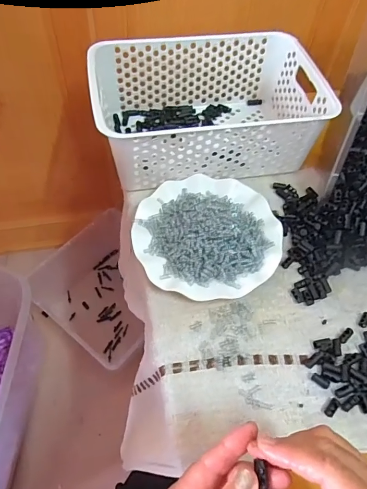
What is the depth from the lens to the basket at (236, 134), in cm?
55.7
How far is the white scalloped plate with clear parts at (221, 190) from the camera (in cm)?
47.9
